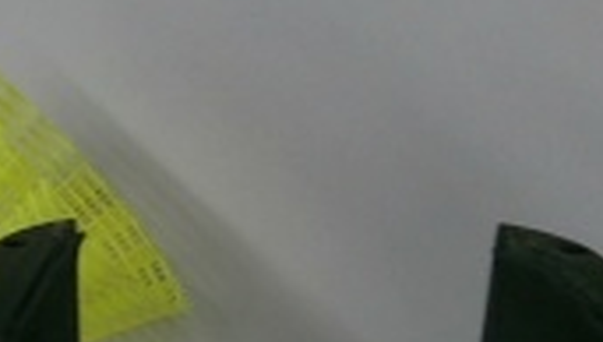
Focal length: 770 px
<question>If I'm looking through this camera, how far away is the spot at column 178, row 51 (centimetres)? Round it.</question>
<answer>Around 20 centimetres.</answer>
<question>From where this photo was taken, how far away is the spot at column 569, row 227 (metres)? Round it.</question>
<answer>Around 0.18 metres.</answer>
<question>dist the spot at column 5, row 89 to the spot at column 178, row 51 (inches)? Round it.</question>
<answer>Around 2 inches.</answer>
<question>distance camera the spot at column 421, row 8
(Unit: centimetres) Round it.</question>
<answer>Around 21 centimetres.</answer>
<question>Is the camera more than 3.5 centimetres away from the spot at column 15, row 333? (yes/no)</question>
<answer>Yes.</answer>
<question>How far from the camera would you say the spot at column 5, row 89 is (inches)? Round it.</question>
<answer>Around 7 inches.</answer>
